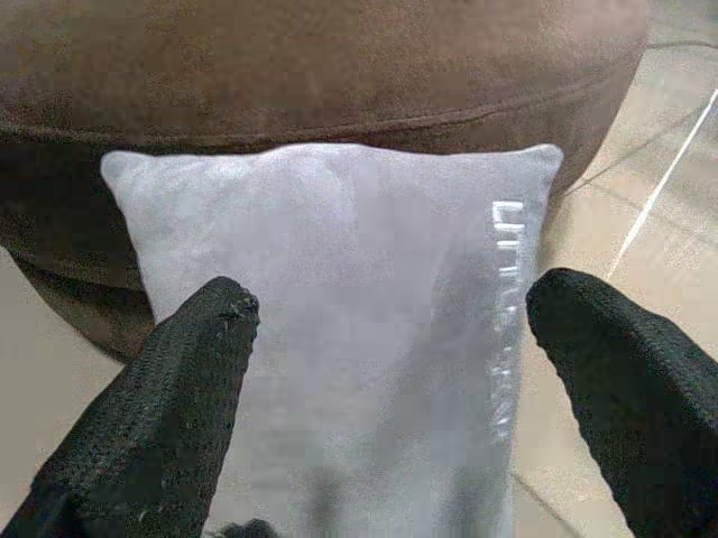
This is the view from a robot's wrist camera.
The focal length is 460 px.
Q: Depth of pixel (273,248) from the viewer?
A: 9.4 inches.
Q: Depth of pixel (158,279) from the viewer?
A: 9.9 inches.
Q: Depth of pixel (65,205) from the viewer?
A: 12.3 inches.
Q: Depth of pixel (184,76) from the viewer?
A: 10.7 inches.
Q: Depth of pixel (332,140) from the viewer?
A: 11.5 inches.
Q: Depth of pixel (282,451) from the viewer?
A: 9.9 inches.
